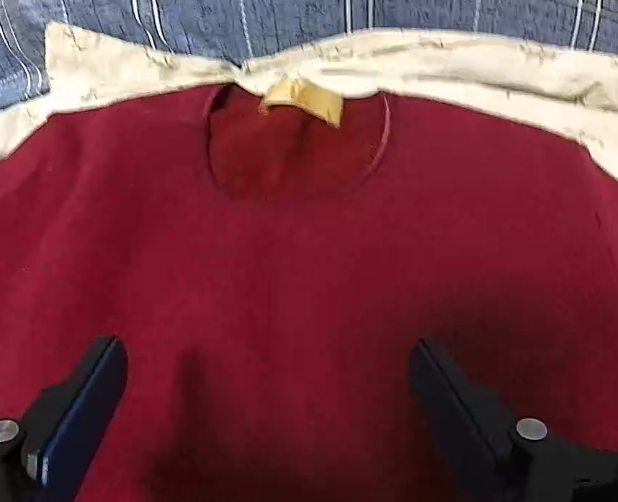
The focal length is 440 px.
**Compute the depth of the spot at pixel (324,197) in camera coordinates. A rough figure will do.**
Around 18 centimetres

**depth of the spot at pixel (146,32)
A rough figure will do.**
Around 27 centimetres

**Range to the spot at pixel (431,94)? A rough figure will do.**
Around 24 centimetres

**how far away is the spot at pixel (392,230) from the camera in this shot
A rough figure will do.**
Around 17 centimetres

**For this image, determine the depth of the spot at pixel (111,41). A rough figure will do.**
Around 26 centimetres

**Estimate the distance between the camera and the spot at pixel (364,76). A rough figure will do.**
Around 25 centimetres

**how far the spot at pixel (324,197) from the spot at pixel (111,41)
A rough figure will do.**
Around 20 centimetres

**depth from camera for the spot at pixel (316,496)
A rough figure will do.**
Around 12 centimetres

